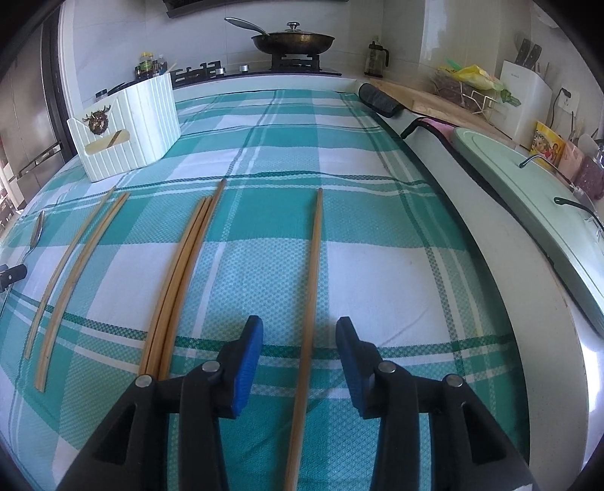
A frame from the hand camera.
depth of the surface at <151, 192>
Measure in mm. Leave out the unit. 211
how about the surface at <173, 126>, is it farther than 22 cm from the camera yes
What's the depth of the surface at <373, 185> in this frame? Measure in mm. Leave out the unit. 211
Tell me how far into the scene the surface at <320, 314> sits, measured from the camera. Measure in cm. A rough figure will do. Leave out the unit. 13
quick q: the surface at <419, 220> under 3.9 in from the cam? no
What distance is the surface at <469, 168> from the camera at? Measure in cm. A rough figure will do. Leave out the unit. 13
